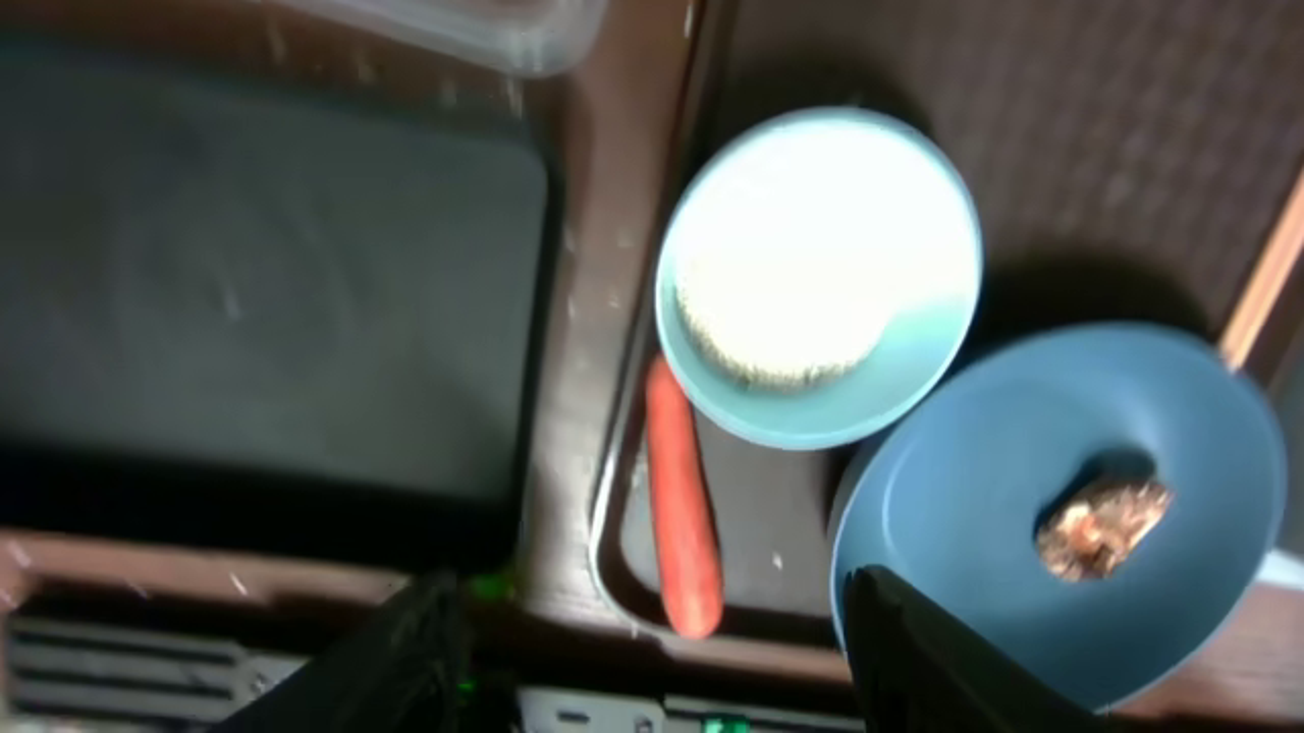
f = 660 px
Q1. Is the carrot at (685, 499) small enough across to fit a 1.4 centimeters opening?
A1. no

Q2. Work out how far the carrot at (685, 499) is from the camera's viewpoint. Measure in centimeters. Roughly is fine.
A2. 29 centimeters

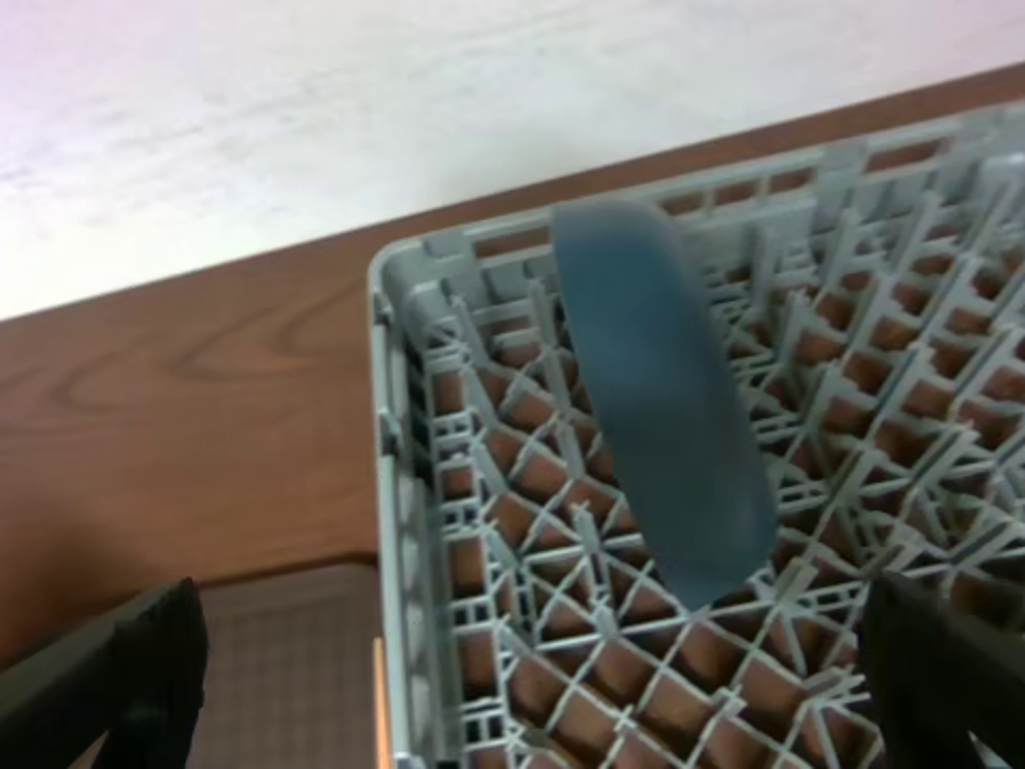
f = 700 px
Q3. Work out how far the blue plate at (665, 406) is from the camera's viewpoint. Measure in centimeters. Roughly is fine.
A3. 24 centimeters

